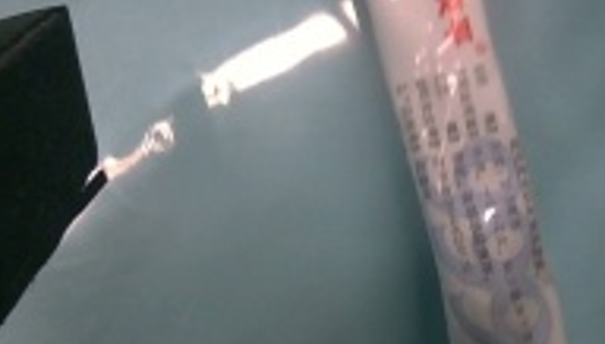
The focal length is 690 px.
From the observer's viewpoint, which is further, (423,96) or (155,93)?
(155,93)

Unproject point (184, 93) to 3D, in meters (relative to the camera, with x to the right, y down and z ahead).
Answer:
(-0.021, -0.014, 0.125)

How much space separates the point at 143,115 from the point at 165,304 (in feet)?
0.109

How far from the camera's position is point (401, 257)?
0.121 meters

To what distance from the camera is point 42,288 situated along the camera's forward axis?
0.128 metres

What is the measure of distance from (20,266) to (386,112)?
0.066m

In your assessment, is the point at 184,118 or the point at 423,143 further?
the point at 184,118

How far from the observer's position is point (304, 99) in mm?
123

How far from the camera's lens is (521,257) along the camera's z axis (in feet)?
0.322

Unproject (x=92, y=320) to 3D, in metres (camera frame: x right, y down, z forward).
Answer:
(-0.036, 0.025, 0.127)

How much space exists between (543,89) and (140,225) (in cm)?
7.6

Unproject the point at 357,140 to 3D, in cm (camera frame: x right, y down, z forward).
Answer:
(1.0, -0.6, 12.2)

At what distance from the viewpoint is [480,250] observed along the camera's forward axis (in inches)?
3.89

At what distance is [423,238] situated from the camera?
0.121m

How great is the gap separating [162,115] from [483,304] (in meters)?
0.064

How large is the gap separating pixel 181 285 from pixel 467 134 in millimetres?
58

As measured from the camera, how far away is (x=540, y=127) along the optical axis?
0.389ft

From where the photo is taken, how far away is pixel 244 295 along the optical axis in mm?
124

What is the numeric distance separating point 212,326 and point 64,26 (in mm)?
63

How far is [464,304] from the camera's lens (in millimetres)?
101

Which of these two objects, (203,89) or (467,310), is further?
(203,89)
